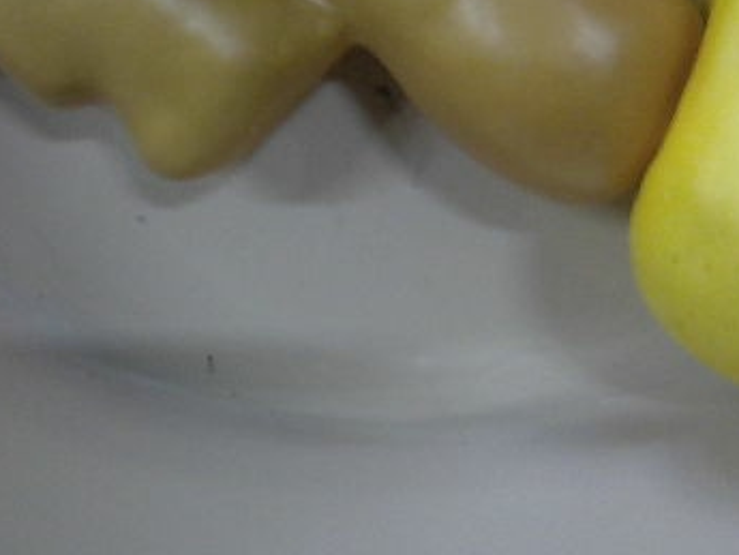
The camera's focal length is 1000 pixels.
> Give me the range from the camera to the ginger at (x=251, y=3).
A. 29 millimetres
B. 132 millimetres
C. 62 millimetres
B
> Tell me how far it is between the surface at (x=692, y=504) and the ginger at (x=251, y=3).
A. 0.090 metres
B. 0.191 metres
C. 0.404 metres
A
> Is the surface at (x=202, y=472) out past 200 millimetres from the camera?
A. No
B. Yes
A
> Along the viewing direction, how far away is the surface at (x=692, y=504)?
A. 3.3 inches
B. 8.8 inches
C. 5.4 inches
C
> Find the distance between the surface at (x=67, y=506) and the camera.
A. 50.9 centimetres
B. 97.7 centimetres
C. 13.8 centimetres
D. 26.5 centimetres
C
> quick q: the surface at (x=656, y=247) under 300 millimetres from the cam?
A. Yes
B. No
A
